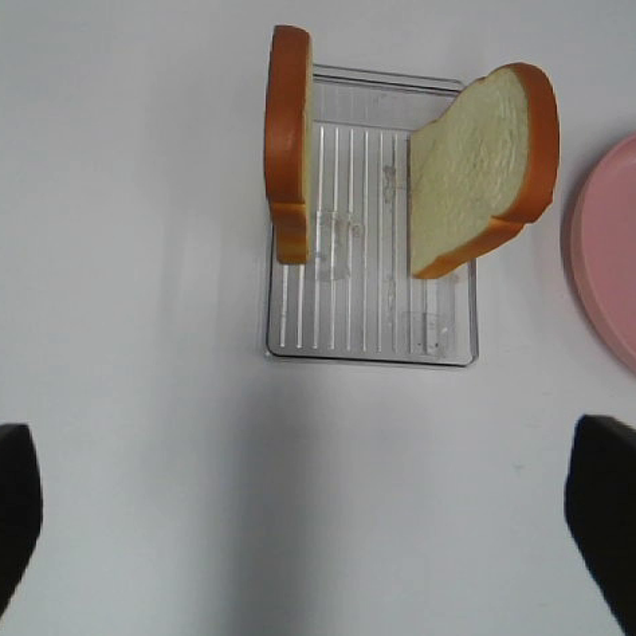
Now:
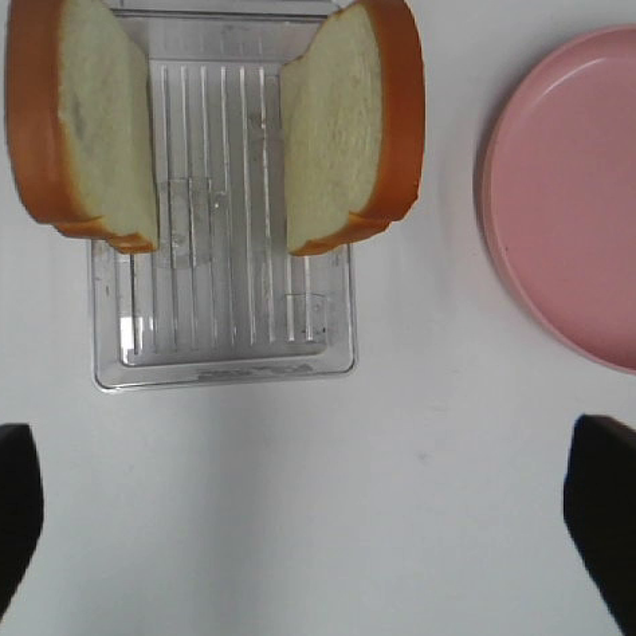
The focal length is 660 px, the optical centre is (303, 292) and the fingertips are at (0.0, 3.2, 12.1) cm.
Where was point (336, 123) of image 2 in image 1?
[477, 155]
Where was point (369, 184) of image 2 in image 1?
[514, 190]
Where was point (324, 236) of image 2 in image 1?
[457, 247]
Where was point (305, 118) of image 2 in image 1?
[440, 161]
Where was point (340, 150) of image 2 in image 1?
[481, 174]
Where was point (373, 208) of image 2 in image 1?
[515, 210]
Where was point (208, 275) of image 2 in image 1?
[345, 289]
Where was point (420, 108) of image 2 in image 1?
[555, 136]
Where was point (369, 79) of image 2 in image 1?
[515, 115]
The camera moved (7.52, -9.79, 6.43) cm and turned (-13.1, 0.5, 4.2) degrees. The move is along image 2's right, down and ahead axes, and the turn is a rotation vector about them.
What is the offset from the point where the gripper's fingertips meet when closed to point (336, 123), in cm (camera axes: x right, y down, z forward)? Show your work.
In image 1: (477, 155)
Lens distortion: small
With the camera's turn undone = (477, 155) rotated by (13.1, -0.5, -4.2) degrees = (468, -26)
Parallax in y = -26 - 123 = -149 px
Pixels from centre = -26 - 292 = -318 px
Depth = (focal length * move down - pixels from centre * move ahead) / parallax = (660 * (-9.79) - (-318) * 6.43) / (-149) = (-6461.4 - (-2044.74)) / (-149) = -4416.66 / (-149) = 29.6 cm
Right of the camera = (x - centre x) * depth / focal length = (336 - 303) * 29.6 / 660 = 1.5 cm
Down from the camera = (y - centre y) * depth / focal length = (123 - 292) * 29.6 / 660 = -7.6 cm
From the fingertips = (right, down, depth) - fingertips = (1.5, -7.6, 29.6) - (0.0, 3.2, 12.1) = (1.5, -10.8, 17.5) cm
Between the fingers? no
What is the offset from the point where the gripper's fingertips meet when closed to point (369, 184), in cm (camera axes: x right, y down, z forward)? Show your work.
In image 1: (514, 190)
Lens distortion: small
With the camera's turn undone = (514, 190) rotated by (13.1, -0.5, -4.2) degrees = (507, 11)
Parallax in y = 11 - 184 = -173 px
Pixels from centre = 11 - 292 = -281 px
Depth = (focal length * move down - pixels from centre * move ahead) / parallax = (660 * (-9.79) - (-281) * 6.43) / (-173) = (-6461.4 - (-1806.83)) / (-173) = -4654.57 / (-173) = 26.9 cm
Right of the camera = (x - centre x) * depth / focal length = (369 - 303) * 26.9 / 660 = 2.7 cm
Down from the camera = (y - centre y) * depth / focal length = (184 - 292) * 26.9 / 660 = -4.4 cm
From the fingertips = (right, down, depth) - fingertips = (2.7, -4.4, 26.9) - (0.0, 3.2, 12.1) = (2.7, -7.6, 14.8) cm
Between the fingers? no
